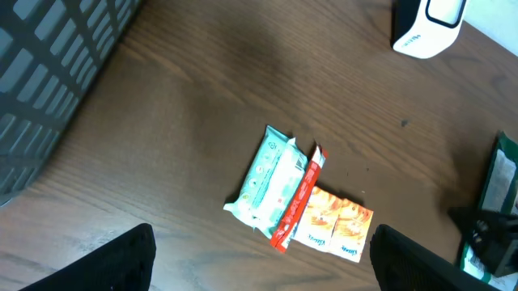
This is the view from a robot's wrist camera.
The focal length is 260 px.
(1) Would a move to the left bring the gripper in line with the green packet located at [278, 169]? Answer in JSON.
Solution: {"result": false}
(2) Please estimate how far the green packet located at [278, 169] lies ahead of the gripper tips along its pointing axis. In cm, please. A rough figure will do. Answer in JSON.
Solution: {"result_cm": 22}
